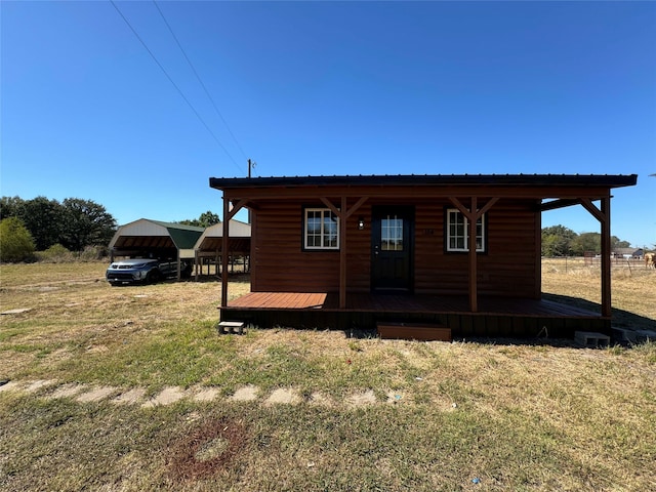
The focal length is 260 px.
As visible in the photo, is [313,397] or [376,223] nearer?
[313,397]

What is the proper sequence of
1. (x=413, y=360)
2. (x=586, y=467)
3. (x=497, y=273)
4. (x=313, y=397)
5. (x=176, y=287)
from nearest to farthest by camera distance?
(x=586, y=467) → (x=313, y=397) → (x=413, y=360) → (x=497, y=273) → (x=176, y=287)

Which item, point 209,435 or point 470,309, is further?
point 470,309

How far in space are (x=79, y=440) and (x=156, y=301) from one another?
5.97m

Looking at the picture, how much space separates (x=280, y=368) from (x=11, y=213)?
45.1 metres

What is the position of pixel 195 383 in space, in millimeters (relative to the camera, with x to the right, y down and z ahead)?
(-1456, 1512, 2900)

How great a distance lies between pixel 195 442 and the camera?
2.02 m

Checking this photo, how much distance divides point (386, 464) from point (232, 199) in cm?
461

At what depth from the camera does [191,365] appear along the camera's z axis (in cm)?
333

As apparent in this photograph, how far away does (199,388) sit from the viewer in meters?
2.80

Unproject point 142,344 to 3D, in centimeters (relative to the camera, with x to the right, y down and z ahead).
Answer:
(-283, 151, 404)

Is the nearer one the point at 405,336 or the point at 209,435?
the point at 209,435

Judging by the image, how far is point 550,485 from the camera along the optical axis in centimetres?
165

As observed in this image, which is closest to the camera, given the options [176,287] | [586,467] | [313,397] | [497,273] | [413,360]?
[586,467]

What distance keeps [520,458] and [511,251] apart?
5528mm

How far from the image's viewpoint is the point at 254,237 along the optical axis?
22.0 ft

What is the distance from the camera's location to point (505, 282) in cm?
629

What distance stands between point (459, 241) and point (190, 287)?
9.15m

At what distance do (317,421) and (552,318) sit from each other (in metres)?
4.58

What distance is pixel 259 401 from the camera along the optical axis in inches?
101

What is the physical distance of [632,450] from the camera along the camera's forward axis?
76.4 inches

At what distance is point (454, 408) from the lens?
97.1 inches

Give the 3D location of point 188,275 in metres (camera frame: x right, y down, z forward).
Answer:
(-6.96, 1.45, 13.16)
